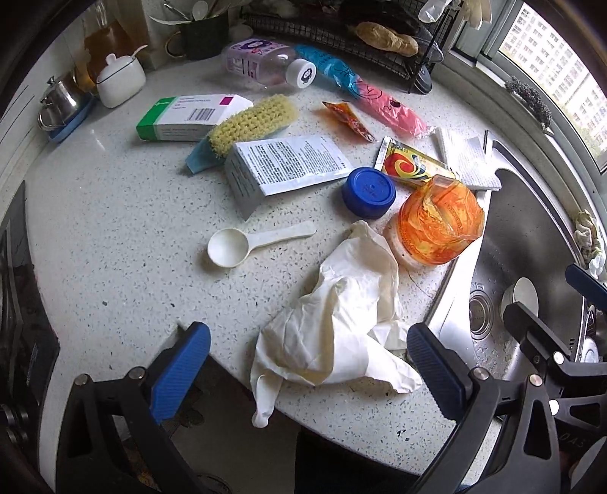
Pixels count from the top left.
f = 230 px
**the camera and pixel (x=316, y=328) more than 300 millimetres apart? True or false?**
False.

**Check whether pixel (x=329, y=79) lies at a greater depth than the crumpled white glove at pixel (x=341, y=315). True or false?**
True.

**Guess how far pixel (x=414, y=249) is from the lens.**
166 millimetres.

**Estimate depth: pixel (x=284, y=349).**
127 millimetres.

